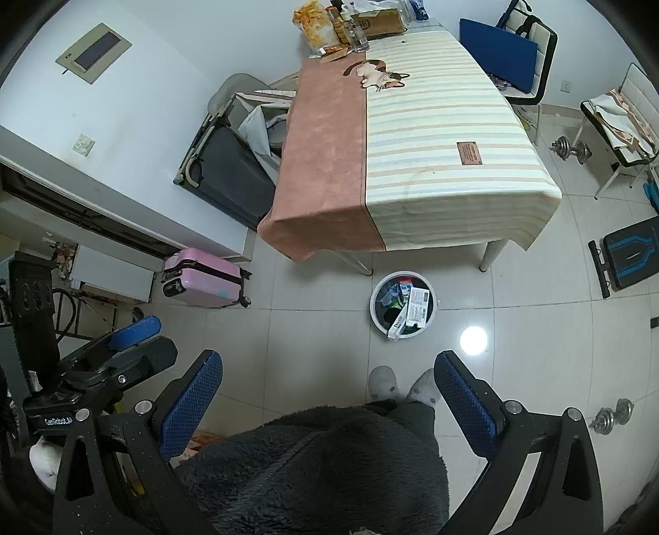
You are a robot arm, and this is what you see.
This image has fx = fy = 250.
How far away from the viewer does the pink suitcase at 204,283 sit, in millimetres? Roughly 1220 millimetres.
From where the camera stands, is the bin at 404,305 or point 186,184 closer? The bin at 404,305.
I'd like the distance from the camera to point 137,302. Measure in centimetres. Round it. Roughly 216 centimetres.
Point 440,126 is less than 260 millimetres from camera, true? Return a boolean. False
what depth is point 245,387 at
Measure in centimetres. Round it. Roughly 136 centimetres.
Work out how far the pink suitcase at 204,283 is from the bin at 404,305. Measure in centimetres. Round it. Roughly 98 centimetres.
